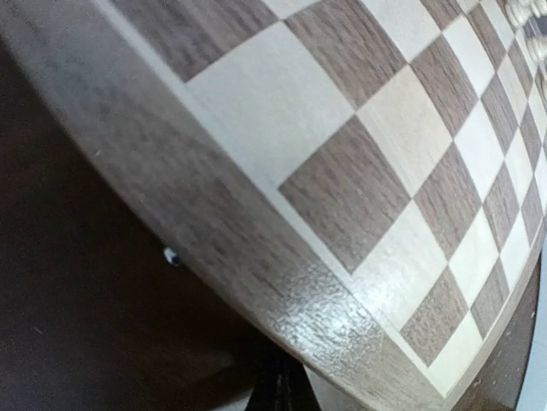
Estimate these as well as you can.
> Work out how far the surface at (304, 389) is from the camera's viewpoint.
Around 6.8 centimetres
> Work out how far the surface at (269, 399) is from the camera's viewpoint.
Around 6.4 centimetres
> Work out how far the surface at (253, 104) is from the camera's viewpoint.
Around 6.5 centimetres
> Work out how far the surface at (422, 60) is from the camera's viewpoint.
Around 8.7 centimetres
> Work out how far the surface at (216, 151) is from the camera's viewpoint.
Around 6.3 centimetres
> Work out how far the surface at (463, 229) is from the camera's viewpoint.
Around 10.2 centimetres
